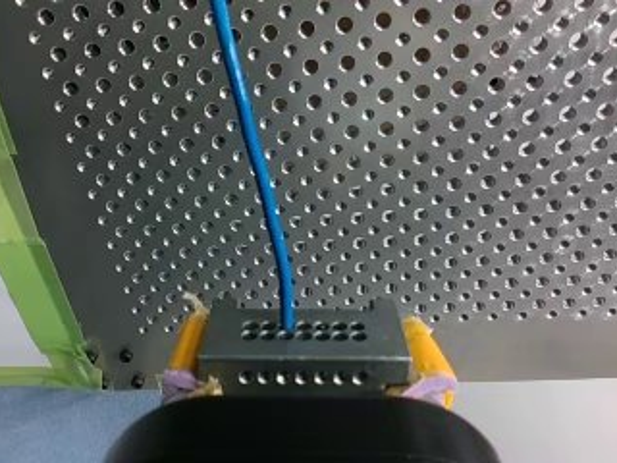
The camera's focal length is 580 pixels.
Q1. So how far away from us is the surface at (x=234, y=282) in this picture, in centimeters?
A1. The depth is 41.0 cm.

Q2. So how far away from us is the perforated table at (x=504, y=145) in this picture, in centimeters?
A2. The depth is 34.0 cm.

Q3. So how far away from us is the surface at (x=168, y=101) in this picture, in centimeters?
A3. The depth is 33.3 cm.

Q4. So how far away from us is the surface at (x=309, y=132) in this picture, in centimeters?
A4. The depth is 34.0 cm.

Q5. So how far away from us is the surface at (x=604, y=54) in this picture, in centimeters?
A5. The depth is 30.8 cm.

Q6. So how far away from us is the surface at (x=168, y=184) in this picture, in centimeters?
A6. The depth is 36.6 cm.

